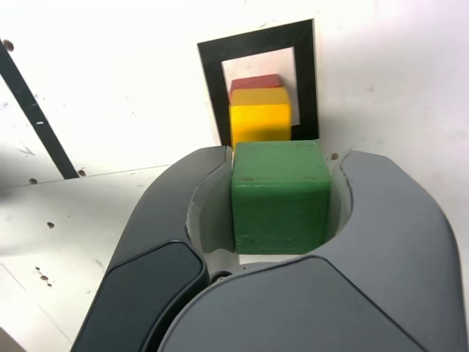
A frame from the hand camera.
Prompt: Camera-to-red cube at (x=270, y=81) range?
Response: about 23.6 cm

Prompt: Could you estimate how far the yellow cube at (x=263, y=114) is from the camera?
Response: about 18.7 cm

